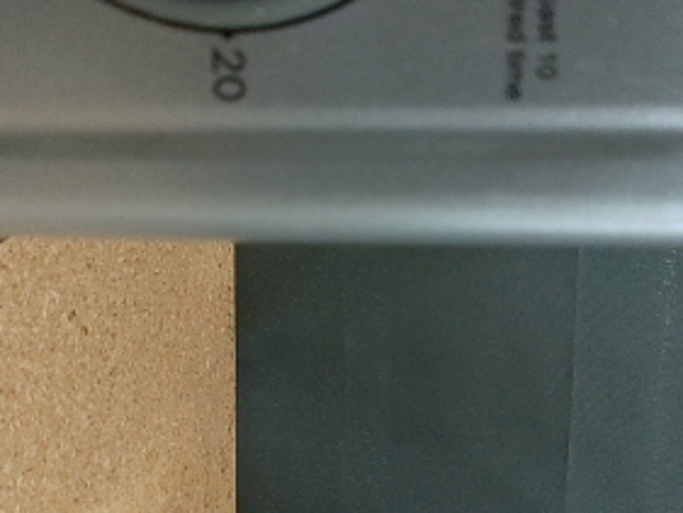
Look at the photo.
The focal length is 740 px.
- So how far away from us is pixel (642, 385) in this picture? Reply in plain English.
- About 0.398 m from the camera.
- does pixel (88, 52) sit closer to the lens than pixel (465, 348) does
- Yes
- What's the depth of pixel (429, 159) in this frame? Reply in plain English.
- Pixel (429, 159) sits about 0.061 m away.
- depth of pixel (492, 387)
Reply in plain English.
- 0.416 m, roughly.
- Check whether the distance from the camera to pixel (215, 1) exceeds 0.1 m.
- No
